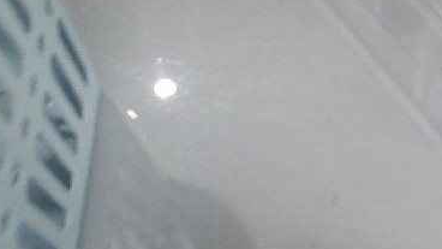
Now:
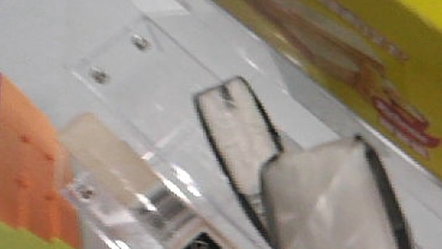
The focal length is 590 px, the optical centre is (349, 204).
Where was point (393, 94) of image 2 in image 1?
out of view
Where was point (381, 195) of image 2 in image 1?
moved
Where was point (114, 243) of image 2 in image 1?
out of view
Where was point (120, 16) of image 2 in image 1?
out of view
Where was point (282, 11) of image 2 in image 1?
out of view
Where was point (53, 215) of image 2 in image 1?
out of view
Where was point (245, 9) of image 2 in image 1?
out of view
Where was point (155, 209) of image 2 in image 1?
out of view
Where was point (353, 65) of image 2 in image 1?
out of view
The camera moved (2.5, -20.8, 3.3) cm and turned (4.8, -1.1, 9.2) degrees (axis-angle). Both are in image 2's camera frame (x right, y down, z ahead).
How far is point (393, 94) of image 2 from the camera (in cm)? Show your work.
Same point in image 1: out of view, so can't triangulate
Depth ≈ 20.6 cm
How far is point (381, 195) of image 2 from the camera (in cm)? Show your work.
Same point in image 1: it moved, so can't triangulate
Depth ≈ 9.4 cm
